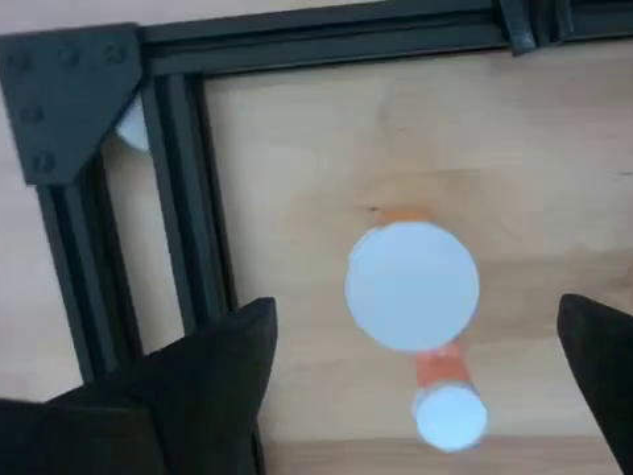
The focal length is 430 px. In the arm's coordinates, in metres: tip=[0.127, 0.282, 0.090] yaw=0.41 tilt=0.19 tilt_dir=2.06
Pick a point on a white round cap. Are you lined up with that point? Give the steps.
White round cap: at (410, 279)
Spot straight below the gripper: (411, 284)
Offset right in the image ≈ 0.000 m
Offset up in the image ≈ 0.002 m
Image right, in the arm's axes = (cos(yaw), sin(yaw)) = (cos(0.41), sin(0.41)) = (0.917, 0.399)
Image up, in the arm's axes = (-sin(yaw), cos(yaw)) = (-0.399, 0.917)
Move = offset right × image right + offset up × image up = 0.000 × (0.917, 0.399) + 0.002 × (-0.399, 0.917) = (-0.001, 0.002) m
New position = tip + move = (0.127, 0.282) + (-0.001, 0.002) = (0.126, 0.284) m
Distance to move = √((-0.001)² + 0.002²) = 0.002 m
Lined up (within 0.02 m)? 0.002 < 0.02, so yes
